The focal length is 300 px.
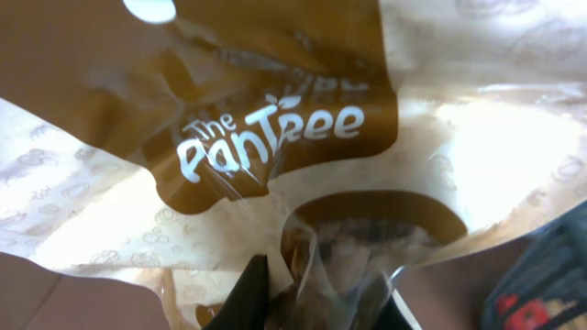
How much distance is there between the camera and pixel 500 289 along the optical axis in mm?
454

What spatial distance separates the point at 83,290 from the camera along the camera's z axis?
1.566 feet

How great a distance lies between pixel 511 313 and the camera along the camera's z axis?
1.401 ft

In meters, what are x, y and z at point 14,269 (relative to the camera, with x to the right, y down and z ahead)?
(-0.389, 0.143, 0.409)

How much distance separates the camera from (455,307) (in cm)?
48.8

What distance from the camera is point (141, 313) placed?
0.456 m

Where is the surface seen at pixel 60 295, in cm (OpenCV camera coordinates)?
(-37.4, 20.7, 47.0)

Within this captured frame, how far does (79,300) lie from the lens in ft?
1.527

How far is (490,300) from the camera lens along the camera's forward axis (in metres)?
0.465

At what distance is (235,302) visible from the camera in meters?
0.065

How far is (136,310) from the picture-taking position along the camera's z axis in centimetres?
45.9

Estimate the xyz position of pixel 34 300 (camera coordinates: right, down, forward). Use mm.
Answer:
(-394, 203, 445)
